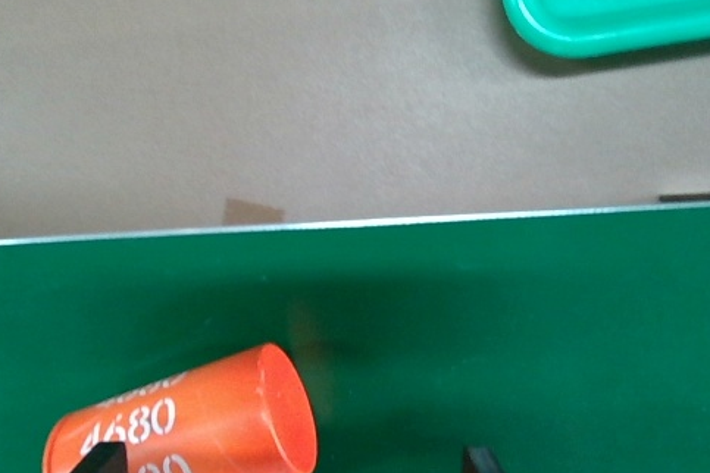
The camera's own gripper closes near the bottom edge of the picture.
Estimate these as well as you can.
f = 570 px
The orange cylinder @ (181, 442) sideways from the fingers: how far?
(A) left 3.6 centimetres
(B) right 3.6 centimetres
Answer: (A)
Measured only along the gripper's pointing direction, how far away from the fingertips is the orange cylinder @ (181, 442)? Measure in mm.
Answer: 6 millimetres.
